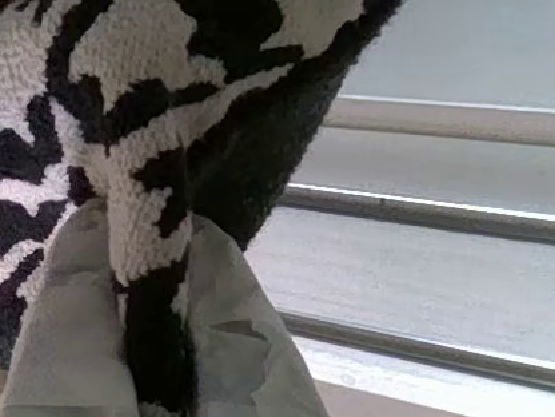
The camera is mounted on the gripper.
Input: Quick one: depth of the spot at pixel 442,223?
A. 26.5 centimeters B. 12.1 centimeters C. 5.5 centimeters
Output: A
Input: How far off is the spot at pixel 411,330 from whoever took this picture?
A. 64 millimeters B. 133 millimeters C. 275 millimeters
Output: C
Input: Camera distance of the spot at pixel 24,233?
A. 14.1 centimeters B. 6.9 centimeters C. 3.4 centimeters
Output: A
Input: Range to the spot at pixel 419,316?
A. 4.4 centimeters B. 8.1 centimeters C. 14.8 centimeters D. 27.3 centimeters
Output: D
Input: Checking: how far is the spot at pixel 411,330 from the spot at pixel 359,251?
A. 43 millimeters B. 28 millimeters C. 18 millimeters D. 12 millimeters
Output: B
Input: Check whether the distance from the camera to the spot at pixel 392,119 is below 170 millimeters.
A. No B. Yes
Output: A
